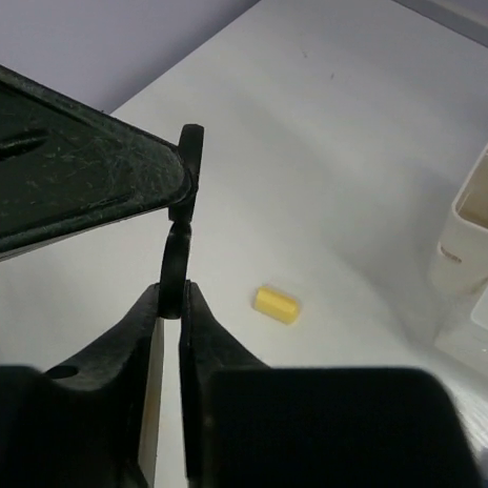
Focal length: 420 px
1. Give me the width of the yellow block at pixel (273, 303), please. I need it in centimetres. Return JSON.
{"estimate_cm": 2.5}
